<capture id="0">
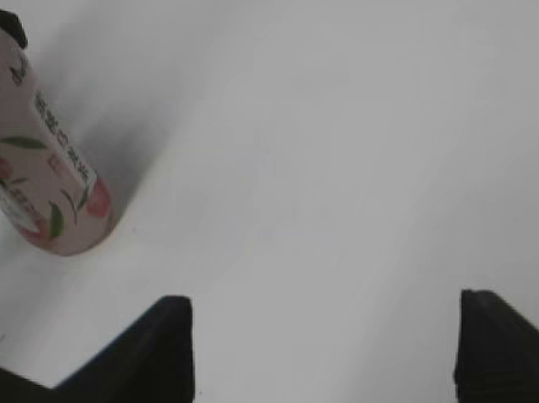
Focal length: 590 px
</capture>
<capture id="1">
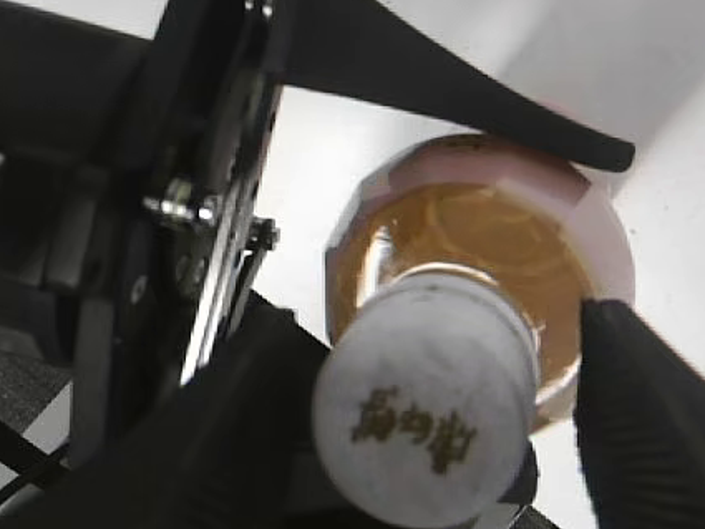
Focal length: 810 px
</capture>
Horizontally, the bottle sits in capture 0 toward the left.
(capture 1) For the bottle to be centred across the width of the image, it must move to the left.
